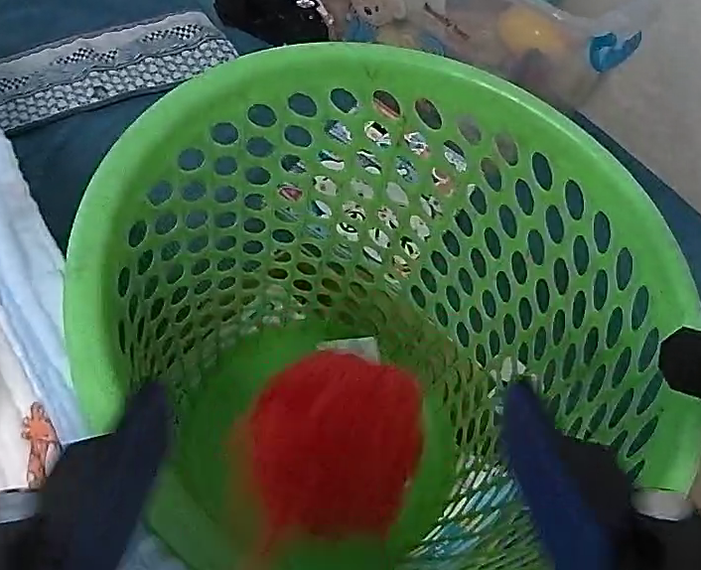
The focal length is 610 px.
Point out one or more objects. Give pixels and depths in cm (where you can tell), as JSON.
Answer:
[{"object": "green perforated basket", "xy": [532, 172], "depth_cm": 32.0}, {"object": "blurred red wad", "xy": [334, 450]}]

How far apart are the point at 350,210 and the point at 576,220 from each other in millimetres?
136

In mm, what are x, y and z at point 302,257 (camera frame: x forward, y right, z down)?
(401, -32, -18)

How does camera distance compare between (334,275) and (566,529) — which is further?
(334,275)

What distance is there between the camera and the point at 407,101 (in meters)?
0.31

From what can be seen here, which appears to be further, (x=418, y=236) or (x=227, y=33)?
(x=227, y=33)

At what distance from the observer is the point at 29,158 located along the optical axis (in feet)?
1.98

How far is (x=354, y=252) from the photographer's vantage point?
1.329 feet

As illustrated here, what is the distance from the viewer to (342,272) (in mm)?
420

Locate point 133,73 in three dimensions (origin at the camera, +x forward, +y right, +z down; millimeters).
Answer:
(696, -271, -260)

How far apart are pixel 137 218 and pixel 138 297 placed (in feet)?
0.12

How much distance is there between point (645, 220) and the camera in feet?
0.91

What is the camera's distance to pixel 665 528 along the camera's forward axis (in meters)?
0.07

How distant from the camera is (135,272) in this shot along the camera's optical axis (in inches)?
9.54

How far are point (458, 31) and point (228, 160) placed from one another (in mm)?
417

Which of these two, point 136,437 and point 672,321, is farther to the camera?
point 672,321

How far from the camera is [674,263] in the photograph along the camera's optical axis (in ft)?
0.88

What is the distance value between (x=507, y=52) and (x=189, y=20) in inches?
17.98
